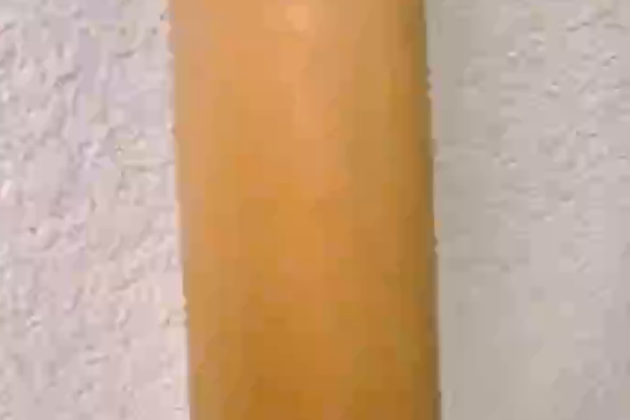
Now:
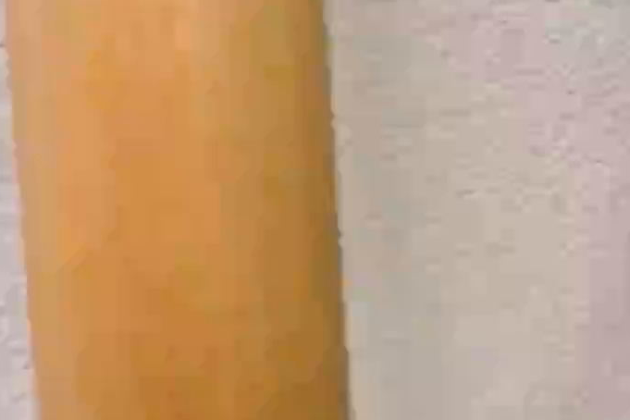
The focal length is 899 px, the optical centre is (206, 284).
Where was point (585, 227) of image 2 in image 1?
[601, 237]
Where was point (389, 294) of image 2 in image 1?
hidden
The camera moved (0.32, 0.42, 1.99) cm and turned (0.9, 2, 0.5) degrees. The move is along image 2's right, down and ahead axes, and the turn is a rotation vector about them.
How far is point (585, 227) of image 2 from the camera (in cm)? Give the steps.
Same point in image 1: (601, 237)
Lens distortion: too large to triangulate
Estimated depth ≈ 21.4 cm
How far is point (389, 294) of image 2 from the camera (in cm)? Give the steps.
Same point in image 1: hidden, so can't triangulate
Estimated depth ≈ 20.3 cm
